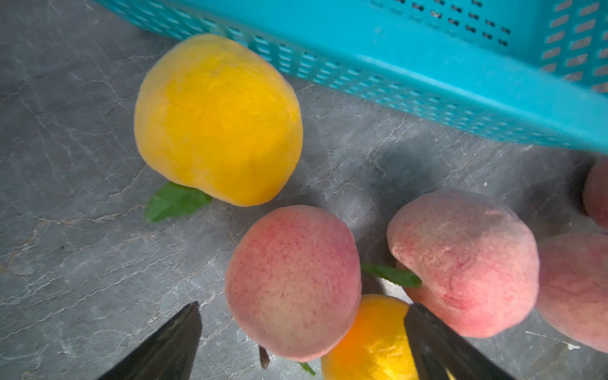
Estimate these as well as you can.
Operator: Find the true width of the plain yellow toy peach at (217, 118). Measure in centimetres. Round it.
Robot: 7
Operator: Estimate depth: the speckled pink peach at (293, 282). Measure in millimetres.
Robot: 88
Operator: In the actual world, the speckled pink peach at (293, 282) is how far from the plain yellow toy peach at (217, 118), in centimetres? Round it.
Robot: 7
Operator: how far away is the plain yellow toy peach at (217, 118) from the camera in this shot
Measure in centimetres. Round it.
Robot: 8
